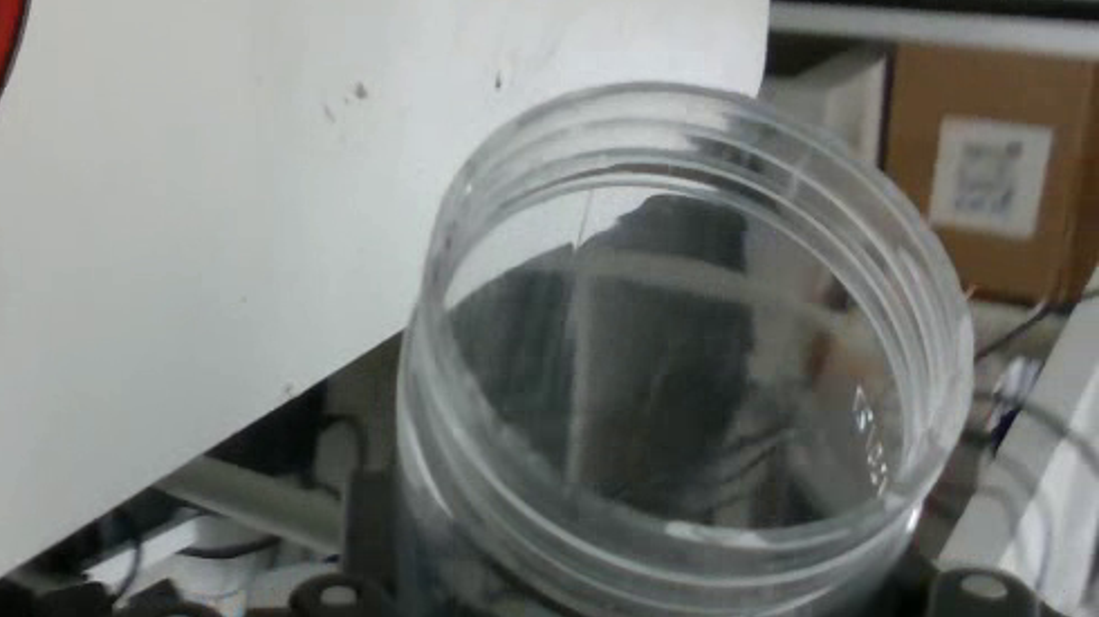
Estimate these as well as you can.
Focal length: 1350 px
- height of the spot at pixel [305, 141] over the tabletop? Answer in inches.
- Roughly 0.0 inches
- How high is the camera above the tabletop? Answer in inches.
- Roughly 12.6 inches
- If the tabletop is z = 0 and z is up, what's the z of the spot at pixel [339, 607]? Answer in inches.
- Roughly 9.5 inches
